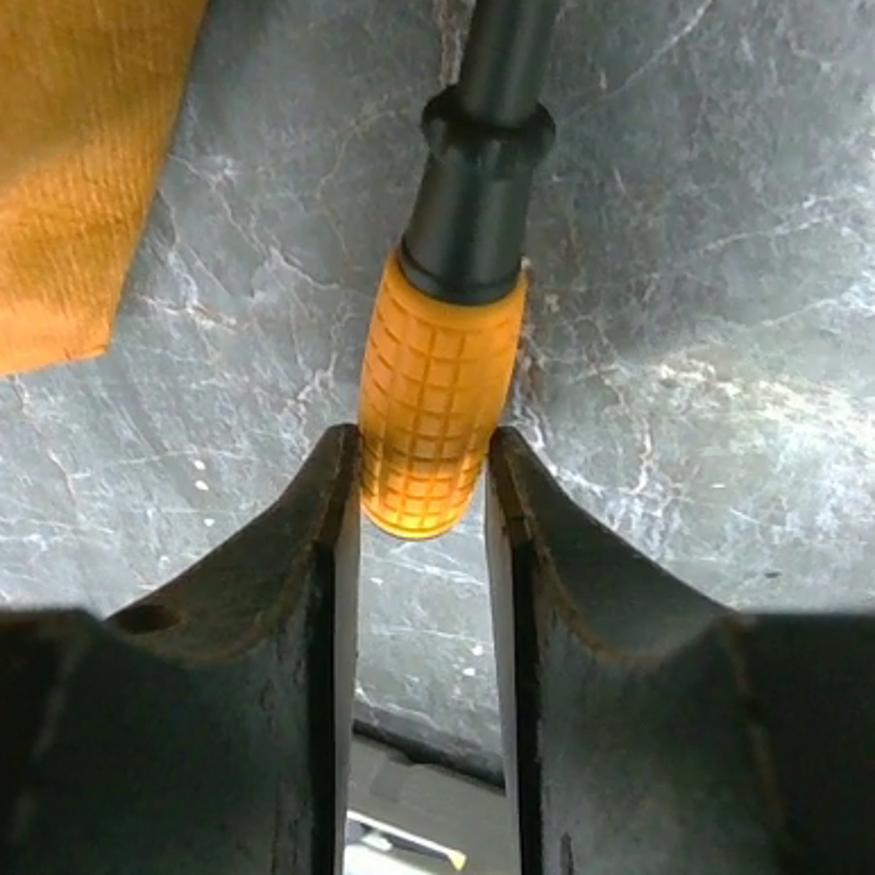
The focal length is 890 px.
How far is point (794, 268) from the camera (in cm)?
11.8
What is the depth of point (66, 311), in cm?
14.8
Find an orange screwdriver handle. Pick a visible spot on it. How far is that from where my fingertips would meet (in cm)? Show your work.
Where the fingertips would meet: pixel (425, 450), depth ≈ 14.9 cm
Orange screwdriver handle: pixel (438, 359), depth ≈ 12.8 cm
Forward = object depth − fingertip depth = 12.8 − 14.9 = -2.1 cm
Right of the fingertips ≈ 0.2 cm
Down from the fingertips ≈ -1.6 cm
Distance = √(forward² + right² + down²) = √((-2.1)² + 0.2² + (-1.6)²) = 2.6 cm
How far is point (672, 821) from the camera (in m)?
0.053
